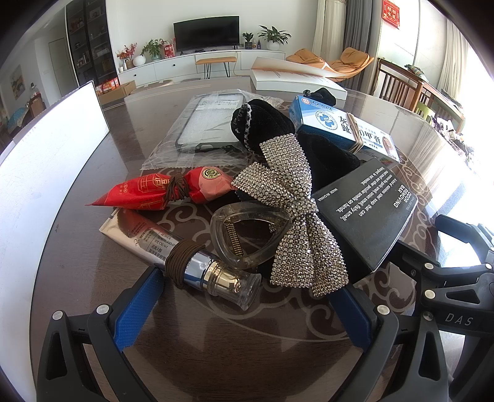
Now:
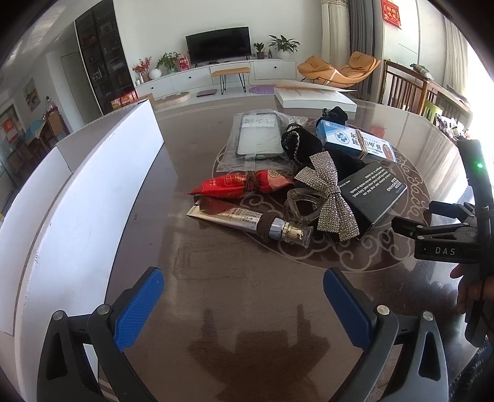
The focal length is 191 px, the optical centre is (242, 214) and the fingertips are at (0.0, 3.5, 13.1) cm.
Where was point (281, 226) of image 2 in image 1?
[203, 269]
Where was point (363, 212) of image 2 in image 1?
[359, 250]
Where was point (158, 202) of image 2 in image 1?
[81, 209]
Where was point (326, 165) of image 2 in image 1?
[290, 159]
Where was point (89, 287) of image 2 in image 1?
out of view
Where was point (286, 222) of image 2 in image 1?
[212, 262]
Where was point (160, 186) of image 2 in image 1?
[87, 189]
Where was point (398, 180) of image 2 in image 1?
[406, 189]
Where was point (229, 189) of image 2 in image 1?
[143, 197]
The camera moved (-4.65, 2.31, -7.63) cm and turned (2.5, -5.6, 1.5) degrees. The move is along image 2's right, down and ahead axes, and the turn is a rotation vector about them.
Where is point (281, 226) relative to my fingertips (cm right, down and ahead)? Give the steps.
In image 1: (203, 269)
Lens distortion: small
Corrected for the turn = (203, 269) rotated by (-2.5, 5.6, -1.5) degrees = (223, 278)
Parallax in x = 223 - 281 = -58 px
Pixels from centre = 223 - 242 = -19 px
Depth = (focal length · move right - pixels from centre · move ahead) / parallax = (191 · (-4.65) - (-19) · (-7.63)) / (-58) = (-888.15 - 144.97) / (-58) = -1033.12 / (-58) = 17.8 cm
Right of the camera = (x - centre x) · depth / focal length = (281 - 242) · 17.8 / 191 = 3.6 cm
Down from the camera = (y - centre y) · depth / focal length = (226 - 214) · 17.8 / 191 = 1.1 cm
Offset = (right, down, depth) - fingertips = (3.6, 1.1, 17.8) - (0.0, 3.5, 13.1) = (3.6, -2.4, 4.7) cm
If I closed now, would that point be between the fingertips? no
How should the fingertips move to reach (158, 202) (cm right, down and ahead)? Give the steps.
In image 1: (81, 209)
Lens distortion: too large to triangulate
Estimated depth ≈ 24.1 cm
Right of the camera ≈ -11.4 cm
Down from the camera ≈ -1.7 cm
Offset = (right, down, depth) - fingertips = (-11.4, -1.7, 24.1) - (0.0, 3.5, 13.1) = (-11.4, -5.2, 11.0) cm
If I closed now, would that point be between the fingertips? no
